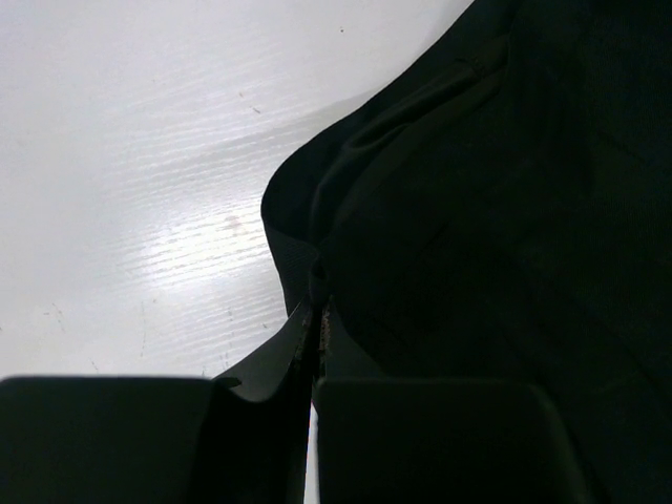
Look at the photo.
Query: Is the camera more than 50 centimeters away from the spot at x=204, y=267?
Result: no
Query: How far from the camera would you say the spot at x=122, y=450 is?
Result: The distance from the camera to the spot at x=122, y=450 is 3 centimeters.
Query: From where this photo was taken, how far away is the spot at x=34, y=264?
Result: The spot at x=34, y=264 lies at roughly 25 centimeters from the camera.
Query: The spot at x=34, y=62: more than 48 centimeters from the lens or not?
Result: no
